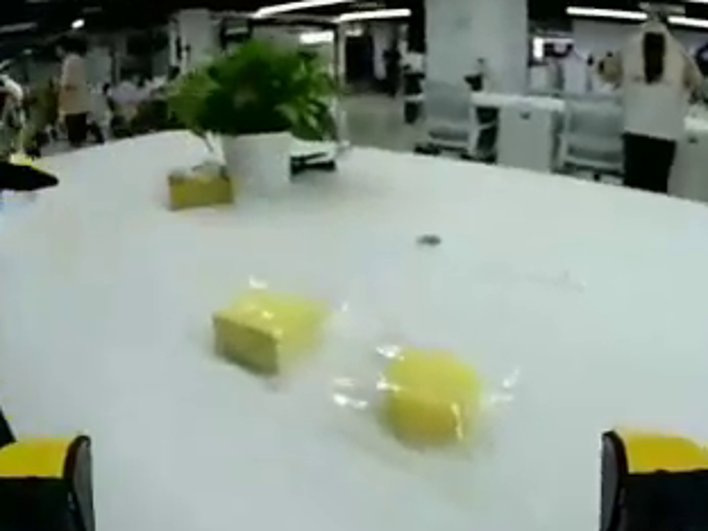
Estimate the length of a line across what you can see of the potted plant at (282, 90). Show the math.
Real span ≈ 25.3 cm
Edges: (220, 142), (317, 63)
Span in the image = √((317 - 220)² + (142 - 63)²) = 125 px
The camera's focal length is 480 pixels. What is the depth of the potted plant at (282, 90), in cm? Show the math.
Depth = focal length × real span / span in the image = 480 × 25.3 / 125 = 97.2 cm
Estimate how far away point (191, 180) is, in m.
0.90
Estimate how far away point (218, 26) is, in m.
5.07
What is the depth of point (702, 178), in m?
2.35
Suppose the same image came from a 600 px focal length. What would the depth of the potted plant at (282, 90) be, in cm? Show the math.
Depth = focal length × real span / span in the image = 600 × 25.3 / 125 = 121.4 cm
